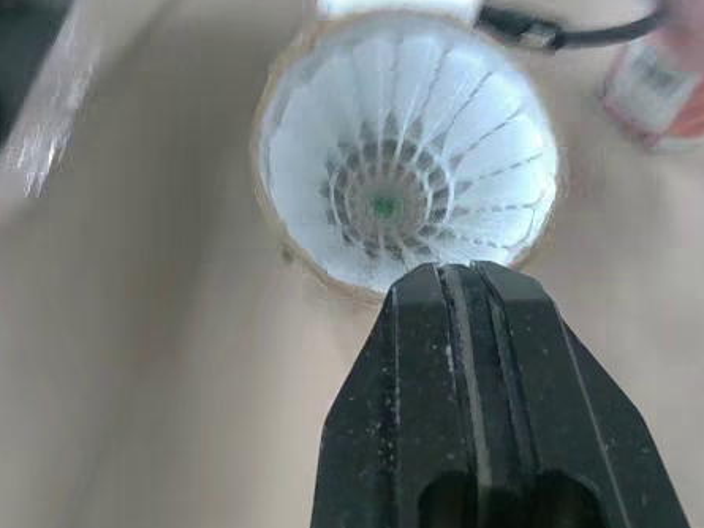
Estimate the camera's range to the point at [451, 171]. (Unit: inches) 9 inches.
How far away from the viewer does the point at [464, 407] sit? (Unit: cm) 6 centimetres.
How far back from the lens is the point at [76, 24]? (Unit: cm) 34 centimetres.
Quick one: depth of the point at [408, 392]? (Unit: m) 0.06 metres.
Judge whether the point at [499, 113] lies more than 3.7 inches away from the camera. Yes.
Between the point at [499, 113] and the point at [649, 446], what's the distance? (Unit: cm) 17 centimetres.
